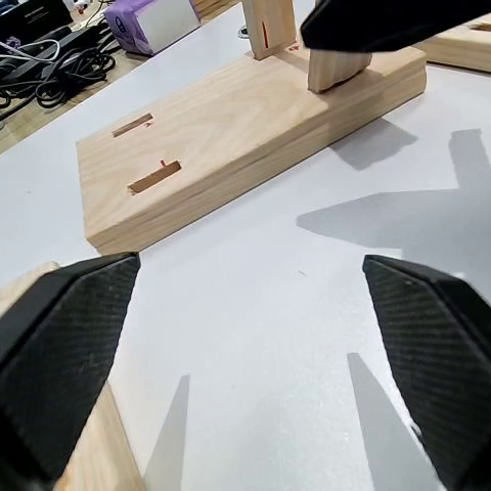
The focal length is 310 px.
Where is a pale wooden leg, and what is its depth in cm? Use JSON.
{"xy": [270, 17], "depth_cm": 23.6}
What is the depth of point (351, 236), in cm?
16.3
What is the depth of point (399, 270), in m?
0.08
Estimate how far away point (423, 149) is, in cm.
18.6
